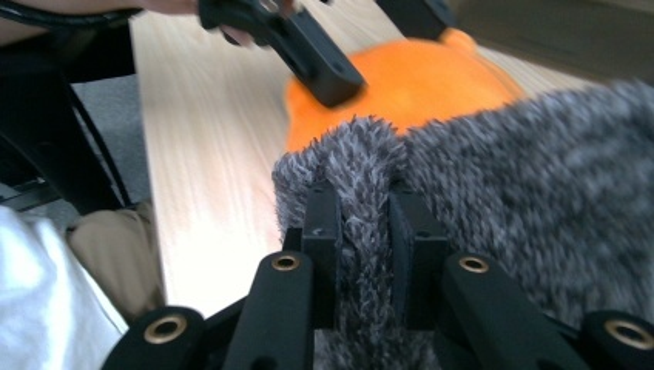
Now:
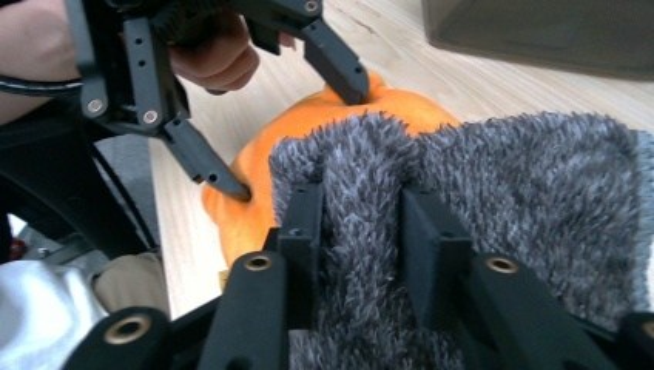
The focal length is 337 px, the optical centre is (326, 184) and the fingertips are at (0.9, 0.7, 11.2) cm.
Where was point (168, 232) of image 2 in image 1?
[162, 191]
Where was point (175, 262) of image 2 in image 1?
[169, 224]
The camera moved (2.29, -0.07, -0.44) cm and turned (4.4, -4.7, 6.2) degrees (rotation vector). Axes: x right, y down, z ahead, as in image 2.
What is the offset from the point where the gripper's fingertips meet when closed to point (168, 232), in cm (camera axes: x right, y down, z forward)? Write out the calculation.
In image 1: (162, 191)
Lens distortion: small
With the camera's turn undone = (162, 191) rotated by (-4.4, 4.7, -6.2) degrees = (197, 232)
Disparity in x = 197 − 168 = 29 px
Pixels from centre = 197 − 326 = -129 px
Depth = (focal length × move right − pixels from centre × move ahead) / disparity = (337 × 2.29 − (-129) × (-0.44)) / 29 = (771.73 − 56.76) / 29 = 714.97 / 29 = 24.7 cm
Right of the camera = (x − centre x) × depth / focal length = (168 − 326) × 24.7 / 337 = -11.6 cm
Down from the camera = (y − centre y) × depth / focal length = (232 − 184) × 24.7 / 337 = 3.5 cm
Offset = (right, down, depth) − fingertips = (-11.6, 3.5, 24.7) − (0.9, 0.7, 11.2) = (-12.5, 2.8, 13.5) cm
Between the fingers? no
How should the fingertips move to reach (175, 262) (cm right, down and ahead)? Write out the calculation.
In image 1: (169, 224)
Lens distortion: small
With the camera's turn undone = (169, 224) rotated by (-4.4, 4.7, -6.2) degrees = (206, 264)
Disparity in x = 206 − 175 = 31 px
Pixels from centre = 206 − 326 = -120 px
Depth = (focal length × move right − pixels from centre × move ahead) / disparity = (337 × 2.29 − (-120) × (-0.44)) / 31 = (771.73 − 52.8) / 31 = 718.93 / 31 = 23.2 cm
Right of the camera = (x − centre x) × depth / focal length = (175 − 326) × 23.2 / 337 = -10.4 cm
Down from the camera = (y − centre y) × depth / focal length = (262 − 184) × 23.2 / 337 = 5.4 cm
Offset = (right, down, depth) − fingertips = (-10.4, 5.4, 23.2) − (0.9, 0.7, 11.2) = (-11.3, 4.7, 12.0) cm
Between the fingers? no
